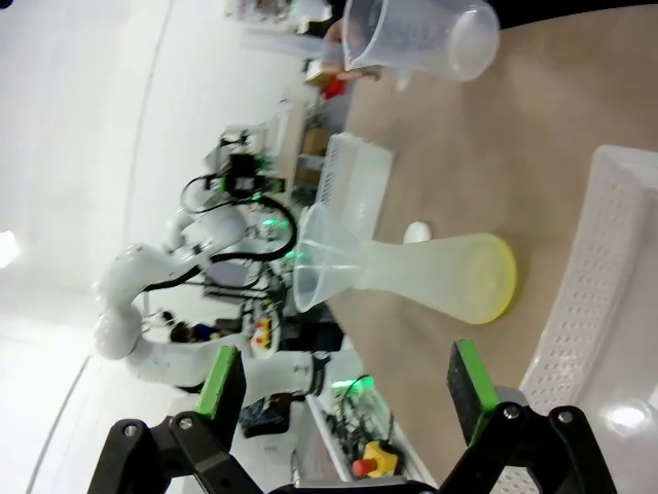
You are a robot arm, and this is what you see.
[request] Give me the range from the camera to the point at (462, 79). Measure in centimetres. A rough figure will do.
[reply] ~44 centimetres
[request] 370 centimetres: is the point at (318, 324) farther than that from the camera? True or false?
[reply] false
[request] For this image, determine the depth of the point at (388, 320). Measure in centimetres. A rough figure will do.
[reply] ~63 centimetres
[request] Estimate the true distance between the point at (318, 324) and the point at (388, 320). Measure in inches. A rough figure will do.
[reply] ~75 inches
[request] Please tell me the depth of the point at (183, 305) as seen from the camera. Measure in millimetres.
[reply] ~4026 millimetres
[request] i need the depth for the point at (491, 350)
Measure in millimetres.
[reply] ~383 millimetres
